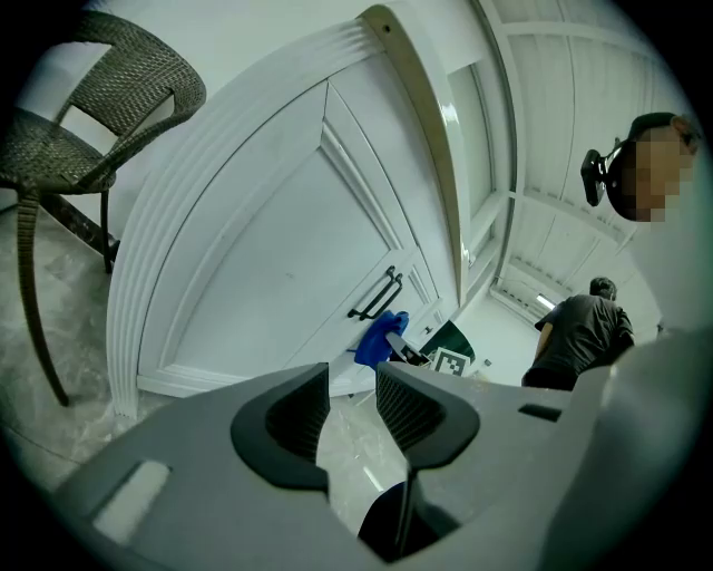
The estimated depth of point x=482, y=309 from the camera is 3.690 m.
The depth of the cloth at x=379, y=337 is 0.383 m.
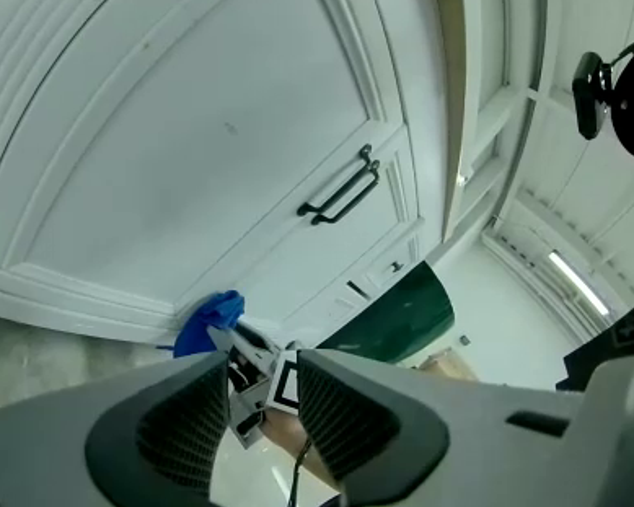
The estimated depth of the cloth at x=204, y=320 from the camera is 0.316 m.
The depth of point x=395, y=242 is 0.578 m.
